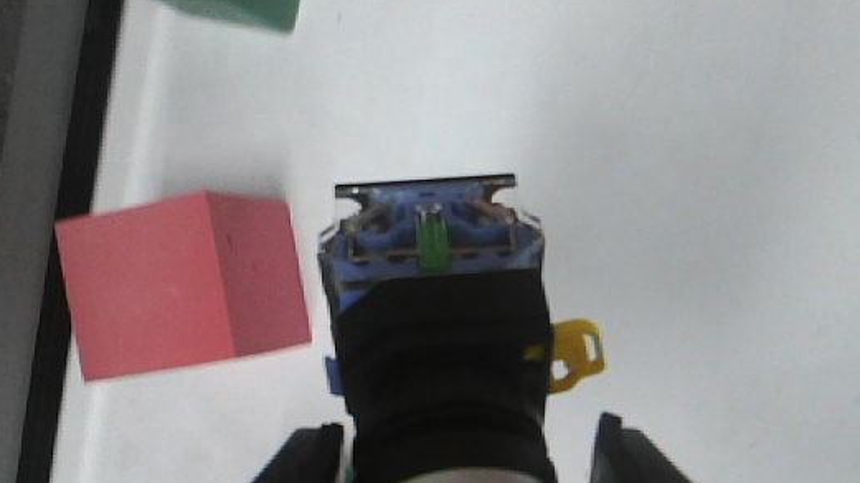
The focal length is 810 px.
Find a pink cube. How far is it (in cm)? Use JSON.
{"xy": [177, 281], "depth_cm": 27.3}
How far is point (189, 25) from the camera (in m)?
0.335
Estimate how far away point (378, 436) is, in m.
0.109
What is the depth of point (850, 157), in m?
0.273
